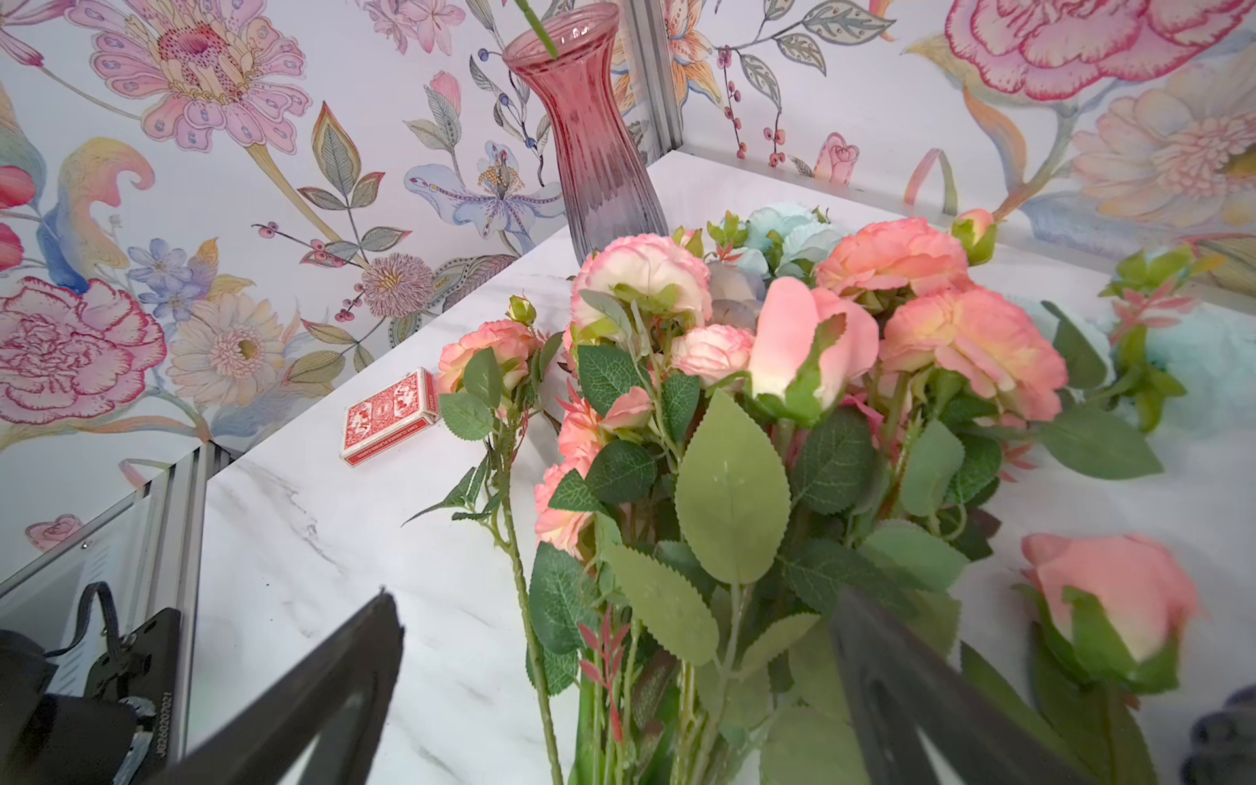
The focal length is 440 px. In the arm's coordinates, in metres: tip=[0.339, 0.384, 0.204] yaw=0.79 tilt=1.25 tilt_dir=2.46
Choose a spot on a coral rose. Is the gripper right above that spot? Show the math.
Coral rose: pixel (965, 331)
Where the gripper would land: (698, 724)
Error right in the image ≈ 0.146 m
Error up in the image ≈ 0.123 m
Image right, in the arm's axes = (cos(yaw), sin(yaw)) = (cos(0.79), sin(0.79)) = (0.704, 0.710)
Image up, in the arm's axes = (-sin(yaw), cos(yaw)) = (-0.710, 0.704)
Move = error right · image right + error up · image up = 0.146 · (0.704, 0.710) + 0.123 · (-0.710, 0.704) = (0.015, 0.190) m
Goal = tip + move = (0.339, 0.384) + (0.015, 0.190) = (0.354, 0.574) m
Distance to move = √(0.015² + 0.190²) = 0.191 m
Lined up (within 0.02 m)? 0.191 ≥ 0.02, so no
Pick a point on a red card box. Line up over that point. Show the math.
Red card box: pixel (403, 410)
Where the gripper would land: (698, 724)
Error right in the image ≈ -0.265 m
Error up in the image ≈ 0.248 m
Image right, in the arm's axes = (cos(yaw), sin(yaw)) = (cos(0.79), sin(0.79)) = (0.704, 0.710)
Image up, in the arm's axes = (-sin(yaw), cos(yaw)) = (-0.710, 0.704)
Move = error right · image right + error up · image up = -0.265 · (0.704, 0.710) + 0.248 · (-0.710, 0.704) = (-0.363, -0.014) m
Goal = tip + move = (0.339, 0.384) + (-0.363, -0.014) = (-0.024, 0.370) m
Distance to move = √((-0.363)² + (-0.014)²) = 0.363 m
Lined up already (within 0.02 m)? 0.363 ≥ 0.02, so no
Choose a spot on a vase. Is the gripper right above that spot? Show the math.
Vase: pixel (608, 191)
Where the gripper would land: (698, 724)
Error right in the image ≈ -0.027 m
Error up in the image ≈ 0.357 m
Image right, in the arm's axes = (cos(yaw), sin(yaw)) = (cos(0.79), sin(0.79)) = (0.704, 0.710)
Image up, in the arm's axes = (-sin(yaw), cos(yaw)) = (-0.710, 0.704)
Move = error right · image right + error up · image up = -0.027 · (0.704, 0.710) + 0.357 · (-0.710, 0.704) = (-0.272, 0.232) m
Goal = tip + move = (0.339, 0.384) + (-0.272, 0.232) = (0.067, 0.616) m
Distance to move = √((-0.272)² + 0.232²) = 0.358 m
Lined up (within 0.02 m)? 0.358 ≥ 0.02, so no
